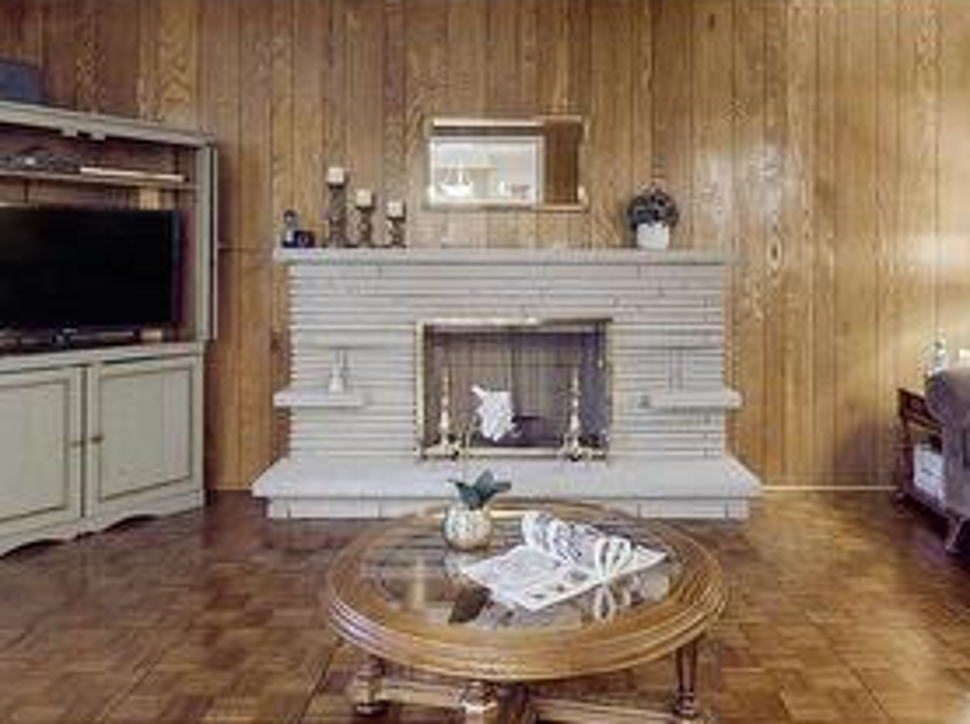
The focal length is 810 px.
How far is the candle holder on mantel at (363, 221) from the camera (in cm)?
377.0
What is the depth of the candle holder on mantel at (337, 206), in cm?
378.7
